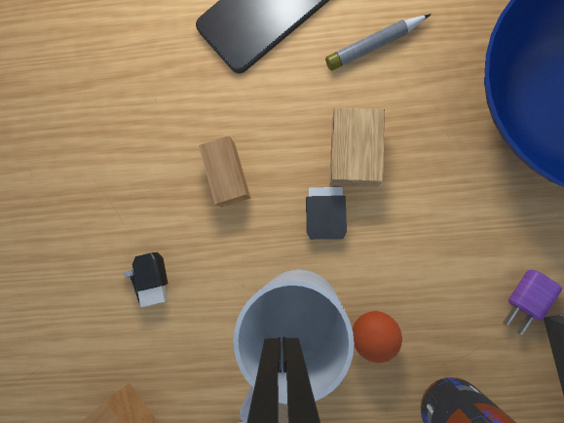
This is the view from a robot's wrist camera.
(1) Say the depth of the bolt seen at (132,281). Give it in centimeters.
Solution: 33.2
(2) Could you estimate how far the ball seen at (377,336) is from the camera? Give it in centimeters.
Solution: 28.0
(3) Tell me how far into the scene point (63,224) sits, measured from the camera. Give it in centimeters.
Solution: 35.1
